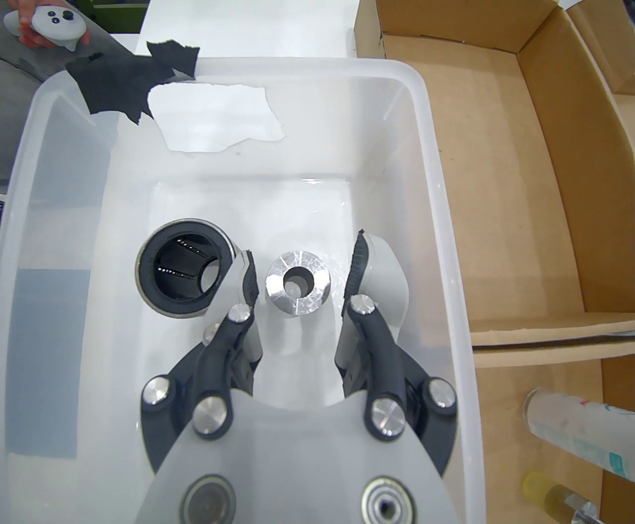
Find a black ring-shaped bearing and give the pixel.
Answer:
(182, 267)

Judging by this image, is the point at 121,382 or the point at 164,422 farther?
the point at 121,382

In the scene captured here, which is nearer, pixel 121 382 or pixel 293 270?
pixel 293 270

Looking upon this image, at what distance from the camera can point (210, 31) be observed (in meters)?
0.242

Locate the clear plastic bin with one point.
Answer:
(436, 198)

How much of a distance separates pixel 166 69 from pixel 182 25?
21.8cm

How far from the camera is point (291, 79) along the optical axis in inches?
4.72

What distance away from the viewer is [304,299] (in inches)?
5.49

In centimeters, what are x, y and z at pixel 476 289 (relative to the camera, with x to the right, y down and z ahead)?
(14.4, 2.9, 19.5)

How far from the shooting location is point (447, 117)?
227 millimetres

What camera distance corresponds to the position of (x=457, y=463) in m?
0.088

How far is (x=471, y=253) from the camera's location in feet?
0.658

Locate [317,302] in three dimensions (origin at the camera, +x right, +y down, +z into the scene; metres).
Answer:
(0.005, 0.028, 0.140)

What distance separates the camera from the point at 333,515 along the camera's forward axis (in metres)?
0.042

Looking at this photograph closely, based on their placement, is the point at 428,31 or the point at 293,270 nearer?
the point at 293,270

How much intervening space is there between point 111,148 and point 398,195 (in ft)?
0.627

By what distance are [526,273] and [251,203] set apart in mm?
252

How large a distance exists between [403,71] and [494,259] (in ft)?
0.569

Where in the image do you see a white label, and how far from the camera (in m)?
(213, 119), 0.143 m

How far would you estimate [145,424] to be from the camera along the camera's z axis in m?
0.061
